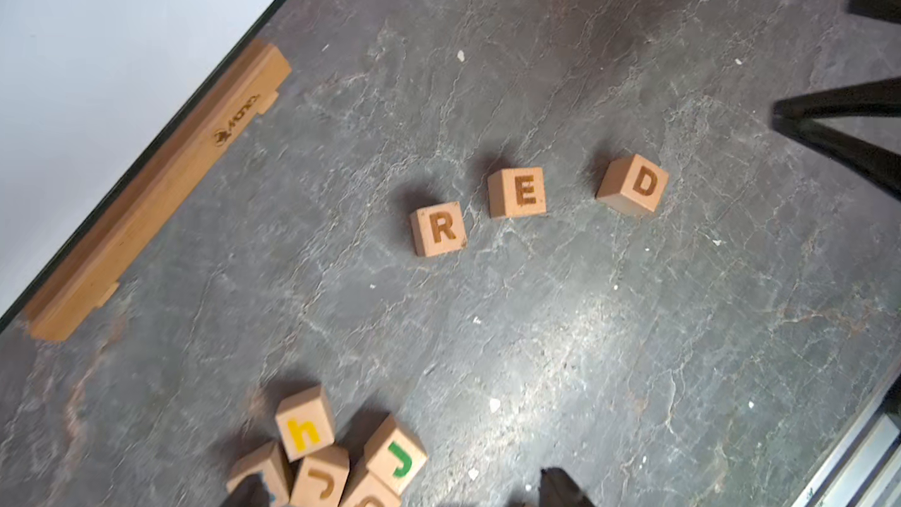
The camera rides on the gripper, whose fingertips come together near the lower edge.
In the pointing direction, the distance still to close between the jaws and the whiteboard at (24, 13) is 12 centimeters.
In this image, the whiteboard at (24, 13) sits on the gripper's left.
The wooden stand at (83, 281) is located 21 centimeters from the end effector's fingertips.
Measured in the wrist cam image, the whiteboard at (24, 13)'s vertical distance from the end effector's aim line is 9 centimeters up.
